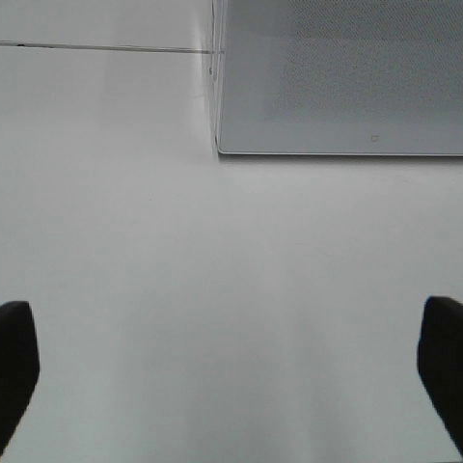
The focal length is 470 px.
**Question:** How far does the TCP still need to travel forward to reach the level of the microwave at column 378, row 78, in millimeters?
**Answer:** 372 millimeters

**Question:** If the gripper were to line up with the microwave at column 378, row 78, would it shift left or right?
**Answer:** right

